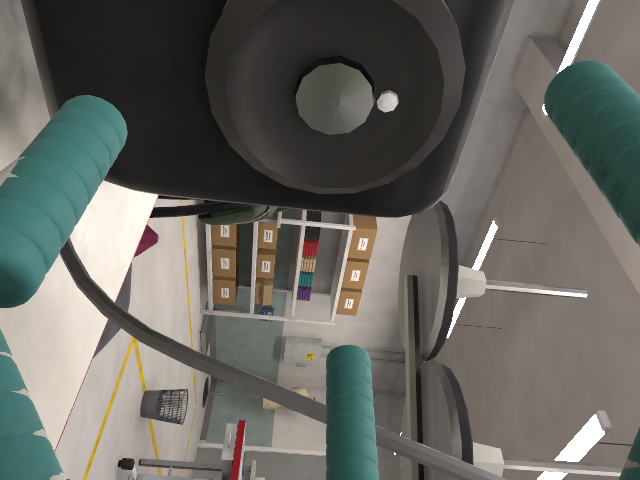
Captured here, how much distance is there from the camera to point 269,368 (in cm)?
776.8

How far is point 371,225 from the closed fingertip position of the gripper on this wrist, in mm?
5345

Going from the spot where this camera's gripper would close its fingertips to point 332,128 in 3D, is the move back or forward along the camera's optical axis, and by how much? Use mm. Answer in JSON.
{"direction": "forward", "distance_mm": 52}

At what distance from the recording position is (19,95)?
27.2 centimetres

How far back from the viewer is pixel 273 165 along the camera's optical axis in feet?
0.634

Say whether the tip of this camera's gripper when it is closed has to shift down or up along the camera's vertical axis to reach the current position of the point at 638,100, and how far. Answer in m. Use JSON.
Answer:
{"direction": "up", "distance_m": 0.017}

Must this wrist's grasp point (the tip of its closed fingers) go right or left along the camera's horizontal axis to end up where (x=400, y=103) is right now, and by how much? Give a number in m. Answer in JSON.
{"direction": "right", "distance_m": 0.023}

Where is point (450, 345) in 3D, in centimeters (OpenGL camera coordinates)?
(160.2, -129.5, -647.1)

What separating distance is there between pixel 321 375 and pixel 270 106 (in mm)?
7966

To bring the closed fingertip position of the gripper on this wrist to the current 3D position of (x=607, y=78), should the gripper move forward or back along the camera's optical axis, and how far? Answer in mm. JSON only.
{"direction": "back", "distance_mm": 35}

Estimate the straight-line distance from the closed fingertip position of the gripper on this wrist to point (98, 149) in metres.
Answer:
0.056

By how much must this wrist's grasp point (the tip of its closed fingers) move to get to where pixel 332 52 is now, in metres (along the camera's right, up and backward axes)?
(0.000, 0.053, -0.038)

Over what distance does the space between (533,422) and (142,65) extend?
4.715 metres

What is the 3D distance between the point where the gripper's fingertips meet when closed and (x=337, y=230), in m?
5.849

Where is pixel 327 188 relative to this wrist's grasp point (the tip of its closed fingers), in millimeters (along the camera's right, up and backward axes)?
(-2, 13, -70)

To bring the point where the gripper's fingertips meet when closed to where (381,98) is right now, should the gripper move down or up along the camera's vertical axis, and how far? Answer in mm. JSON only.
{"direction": "up", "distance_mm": 41}

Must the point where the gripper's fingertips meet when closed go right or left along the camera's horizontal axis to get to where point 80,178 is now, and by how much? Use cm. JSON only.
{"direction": "left", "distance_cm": 4.7}

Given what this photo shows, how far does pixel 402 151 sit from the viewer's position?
0.190 metres

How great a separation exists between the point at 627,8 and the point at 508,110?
147.7cm

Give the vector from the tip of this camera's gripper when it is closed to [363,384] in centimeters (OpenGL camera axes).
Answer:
(0.8, -4.9, -2.4)
